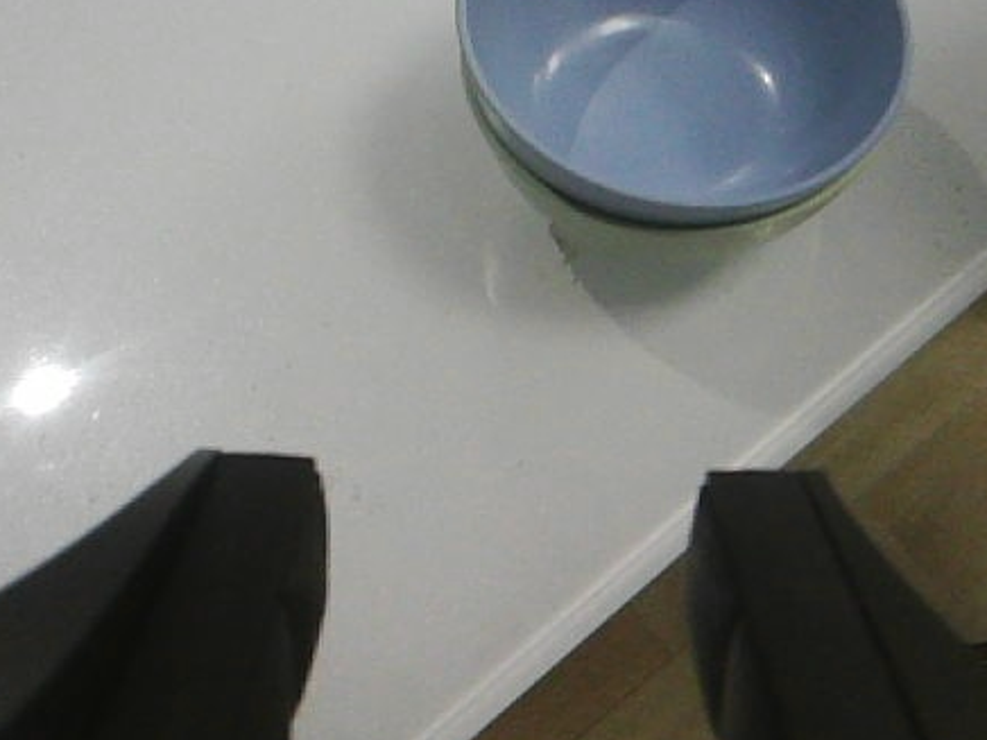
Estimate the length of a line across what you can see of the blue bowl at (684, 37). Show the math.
Physical size ≈ 13.1 cm
Edge pixels: (460, 38), (906, 38)
Size in the image = 906 − 460 = 446 px
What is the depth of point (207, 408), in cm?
35.0
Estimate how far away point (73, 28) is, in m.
0.421
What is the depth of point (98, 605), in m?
0.083
